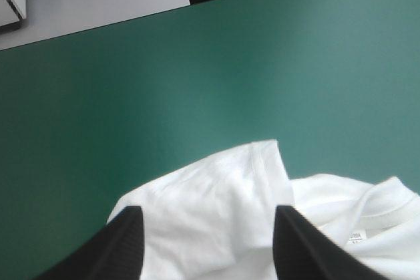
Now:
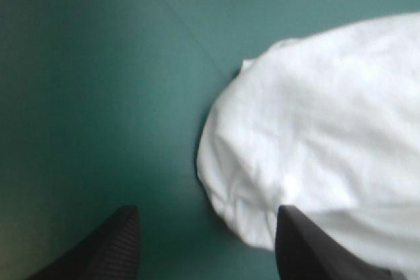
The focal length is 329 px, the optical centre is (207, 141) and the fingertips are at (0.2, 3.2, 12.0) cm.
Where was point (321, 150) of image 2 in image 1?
[157, 247]
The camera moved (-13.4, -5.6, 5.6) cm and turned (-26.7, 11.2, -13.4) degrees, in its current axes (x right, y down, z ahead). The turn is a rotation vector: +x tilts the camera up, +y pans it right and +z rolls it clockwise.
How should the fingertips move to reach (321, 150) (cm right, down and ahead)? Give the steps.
In image 1: (157, 247)
Lens distortion: small
With the camera's turn undone = (157, 247) rotated by (26.7, -11.2, 13.4) degrees = (84, 69)
Disparity in x = 84 − 321 = -237 px
Pixels from centre = 84 − 207 = -123 px
Depth = (focal length × move right − pixels from centre × move ahead) / disparity = (329 × (-13.4) − (-123) × 5.6) / (-237) = (-4408.6 − (-688.8)) / (-237) = -3719.8 / (-237) = 15.7 cm
Right of the camera = (x − centre x) × depth / focal length = (321 − 207) × 15.7 / 329 = 5.4 cm
Down from the camera = (y − centre y) × depth / focal length = (150 − 141) × 15.7 / 329 = 0.4 cm
From the fingertips = (right, down, depth) − fingertips = (5.4, 0.4, 15.7) − (0.2, 3.2, 12.0) = (5.2, -2.8, 3.7) cm
Between the fingers? no
